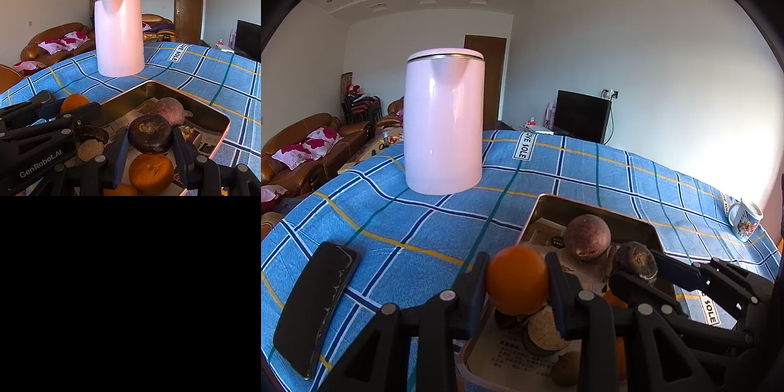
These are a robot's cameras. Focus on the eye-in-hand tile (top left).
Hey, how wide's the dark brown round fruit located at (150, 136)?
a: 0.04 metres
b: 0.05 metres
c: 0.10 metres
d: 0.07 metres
a: 0.04 metres
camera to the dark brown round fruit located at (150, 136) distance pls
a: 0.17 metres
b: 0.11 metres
b: 0.11 metres
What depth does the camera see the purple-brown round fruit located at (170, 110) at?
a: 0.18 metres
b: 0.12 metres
a: 0.18 metres
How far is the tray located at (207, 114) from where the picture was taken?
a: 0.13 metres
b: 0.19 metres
b: 0.19 metres
